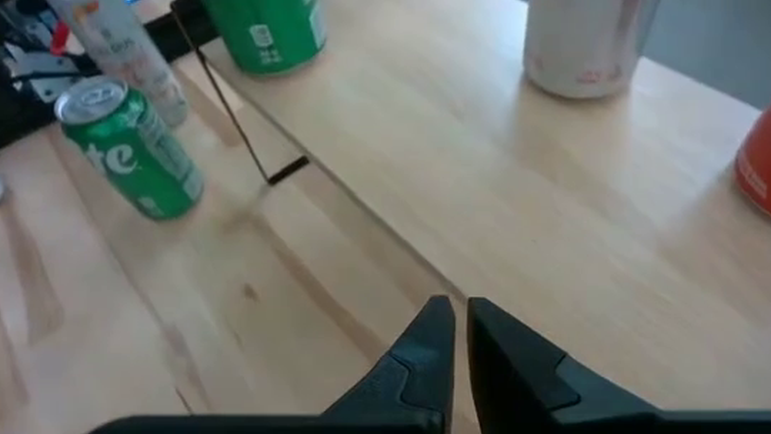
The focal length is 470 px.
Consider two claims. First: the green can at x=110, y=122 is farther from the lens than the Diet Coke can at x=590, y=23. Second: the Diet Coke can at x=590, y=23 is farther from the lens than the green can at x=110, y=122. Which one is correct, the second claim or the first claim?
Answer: The first claim.
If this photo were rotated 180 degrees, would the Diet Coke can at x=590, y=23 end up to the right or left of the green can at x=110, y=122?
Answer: Left.
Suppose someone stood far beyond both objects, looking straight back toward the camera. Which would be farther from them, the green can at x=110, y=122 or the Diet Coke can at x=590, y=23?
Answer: The Diet Coke can.
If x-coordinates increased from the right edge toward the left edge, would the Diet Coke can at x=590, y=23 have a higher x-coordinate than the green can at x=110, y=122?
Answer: No.
